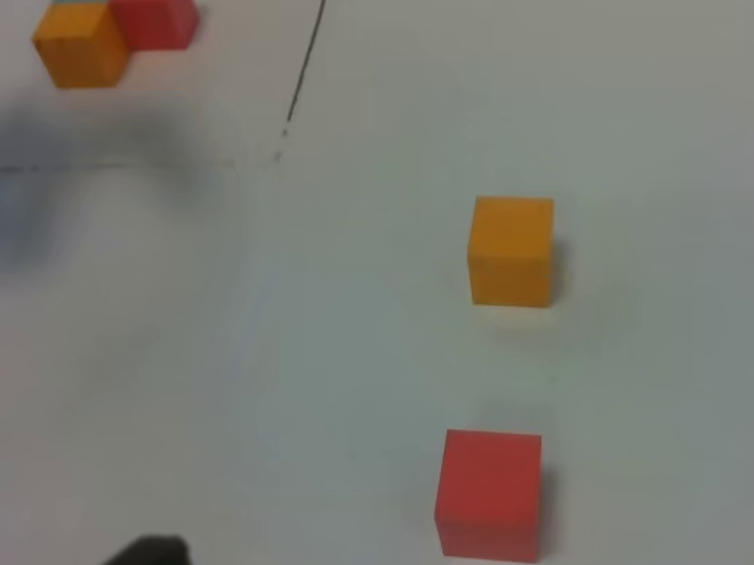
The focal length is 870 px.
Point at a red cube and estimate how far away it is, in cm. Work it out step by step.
Position in the image: (486, 514)
Edges: (484, 557), (493, 432)
Size in pixels = sqrt((493 - 484)^2 + (557 - 432)^2) = 125 px
True size ≈ 5.4 cm
Distance from the camera = focal length * true size / size in pixels = 870 * 5.4 / 125 = 37.6 cm
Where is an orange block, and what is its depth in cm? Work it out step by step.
Position in the image: (513, 227)
Edges: (510, 197), (510, 305)
Size in pixels = 305 - 197 = 108 px
True size ≈ 5.5 cm
Distance from the camera = focal length * true size / size in pixels = 870 * 5.5 / 108 = 44.3 cm
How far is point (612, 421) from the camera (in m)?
0.42
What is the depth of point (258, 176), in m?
0.54
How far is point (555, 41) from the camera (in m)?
0.60
